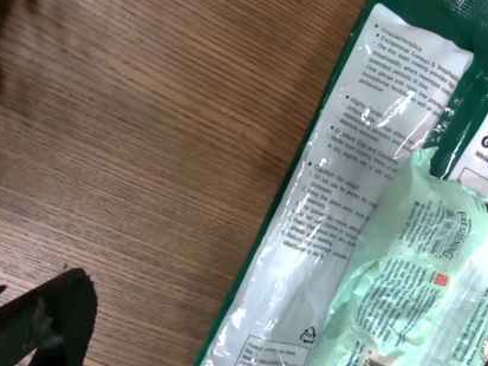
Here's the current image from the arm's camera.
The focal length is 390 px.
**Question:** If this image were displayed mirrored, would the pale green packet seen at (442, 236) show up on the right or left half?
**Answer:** left

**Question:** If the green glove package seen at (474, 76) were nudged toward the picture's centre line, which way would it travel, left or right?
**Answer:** left

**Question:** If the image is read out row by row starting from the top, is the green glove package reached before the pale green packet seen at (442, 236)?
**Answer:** yes

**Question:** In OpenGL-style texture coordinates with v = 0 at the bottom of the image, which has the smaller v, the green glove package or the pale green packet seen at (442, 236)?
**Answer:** the pale green packet

